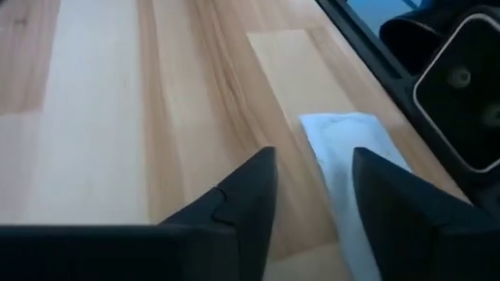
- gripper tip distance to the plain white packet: 0.02 metres
